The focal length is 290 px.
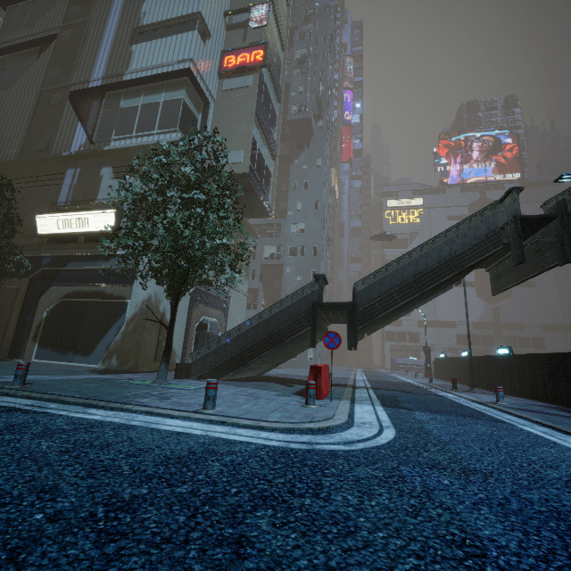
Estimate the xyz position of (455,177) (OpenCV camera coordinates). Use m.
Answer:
(45.80, -28.97, 76.94)

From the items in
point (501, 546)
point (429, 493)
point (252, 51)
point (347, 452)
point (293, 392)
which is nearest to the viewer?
point (501, 546)

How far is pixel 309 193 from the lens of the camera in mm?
36094

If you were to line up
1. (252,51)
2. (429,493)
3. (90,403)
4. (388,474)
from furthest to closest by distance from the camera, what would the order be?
(252,51), (90,403), (388,474), (429,493)

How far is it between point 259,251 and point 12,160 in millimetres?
22800

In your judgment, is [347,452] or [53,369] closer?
[347,452]

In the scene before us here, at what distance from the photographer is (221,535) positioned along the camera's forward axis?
1854 mm

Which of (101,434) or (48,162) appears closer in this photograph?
(101,434)

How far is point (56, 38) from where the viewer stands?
21.1 m

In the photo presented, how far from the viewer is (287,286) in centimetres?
3366

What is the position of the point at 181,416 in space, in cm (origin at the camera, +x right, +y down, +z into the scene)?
(-184, 231, 505)

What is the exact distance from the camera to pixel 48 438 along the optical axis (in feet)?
11.4

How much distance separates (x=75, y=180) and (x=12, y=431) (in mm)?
17991

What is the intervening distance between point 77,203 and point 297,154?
28417mm

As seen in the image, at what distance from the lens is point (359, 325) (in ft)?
34.4

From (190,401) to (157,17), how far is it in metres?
24.6

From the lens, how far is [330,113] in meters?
45.6

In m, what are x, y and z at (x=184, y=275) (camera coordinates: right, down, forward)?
(-2.69, -0.27, 7.59)

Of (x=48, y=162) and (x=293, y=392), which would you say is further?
(x=48, y=162)

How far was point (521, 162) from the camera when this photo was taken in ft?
242

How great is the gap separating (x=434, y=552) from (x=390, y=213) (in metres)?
84.8

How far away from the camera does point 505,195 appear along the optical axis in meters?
9.91

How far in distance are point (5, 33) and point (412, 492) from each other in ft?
133
